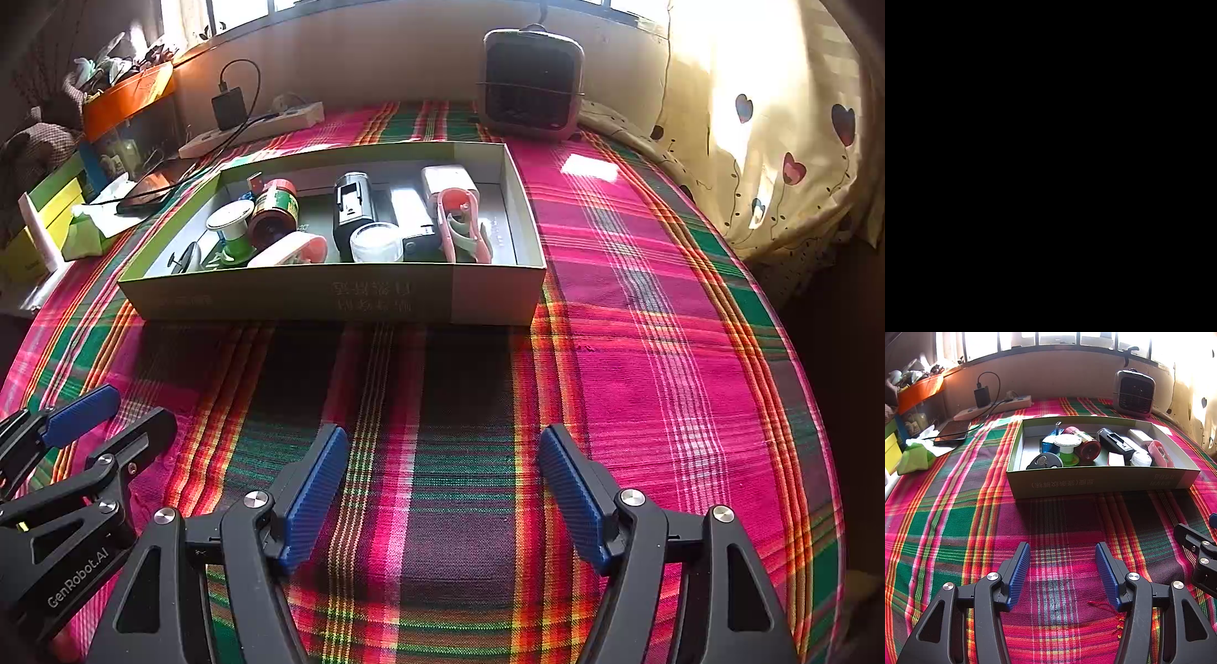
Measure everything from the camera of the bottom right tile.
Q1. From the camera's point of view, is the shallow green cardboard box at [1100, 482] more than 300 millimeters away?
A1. no

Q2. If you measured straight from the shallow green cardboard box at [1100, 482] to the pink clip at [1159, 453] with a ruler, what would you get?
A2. about 120 millimeters

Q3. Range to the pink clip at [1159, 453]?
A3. about 180 millimeters

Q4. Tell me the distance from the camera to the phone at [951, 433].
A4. about 284 millimeters

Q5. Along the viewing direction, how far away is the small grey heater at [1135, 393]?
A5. about 307 millimeters

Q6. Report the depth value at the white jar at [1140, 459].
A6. about 174 millimeters

